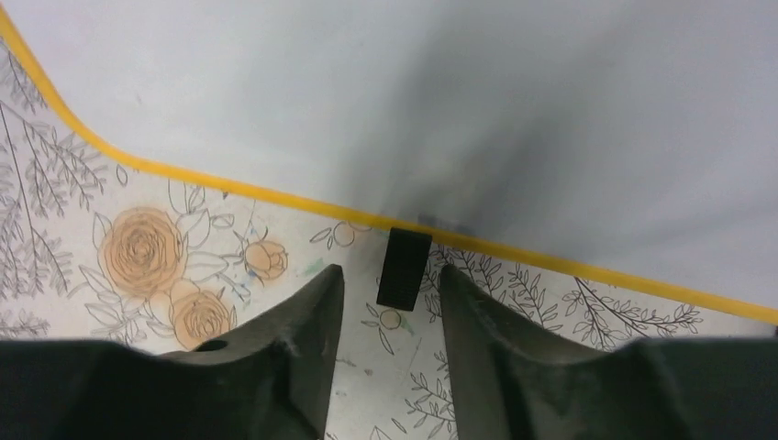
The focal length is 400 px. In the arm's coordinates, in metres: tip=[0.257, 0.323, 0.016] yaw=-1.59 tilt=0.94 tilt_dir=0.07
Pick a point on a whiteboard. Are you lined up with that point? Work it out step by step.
Whiteboard: at (558, 123)
Going straight down, the gripper lands at: (390, 273)
Error right in the picture: about 0.065 m
Error up in the picture: about 0.058 m
Picture right, in the arm's axes = (cos(yaw), sin(yaw)) = (cos(-1.59), sin(-1.59)) = (-0.019, -1.000)
Picture up, in the arm's axes = (-sin(yaw), cos(yaw)) = (1.000, -0.019)
Move = error right * picture right + error up * picture up = 0.065 * (-0.019, -1.000) + 0.058 * (1.000, -0.019) = (0.057, -0.066) m
New position = tip + move = (0.257, 0.323) + (0.057, -0.066) = (0.314, 0.257) m
Distance to move = sqrt(0.057^2 + (-0.066)^2) = 0.087 m
Lined up (within 0.02 m)? 0.087 >= 0.02, so no
